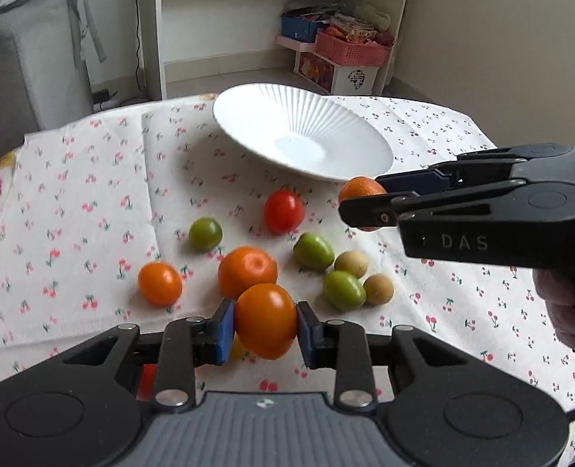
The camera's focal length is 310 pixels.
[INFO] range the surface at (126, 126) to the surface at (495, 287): 0.478 m
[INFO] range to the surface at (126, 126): 0.353 m
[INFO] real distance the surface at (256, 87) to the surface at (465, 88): 1.034 m
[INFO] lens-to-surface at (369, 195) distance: 0.188 m
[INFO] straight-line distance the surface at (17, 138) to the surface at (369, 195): 0.449 m
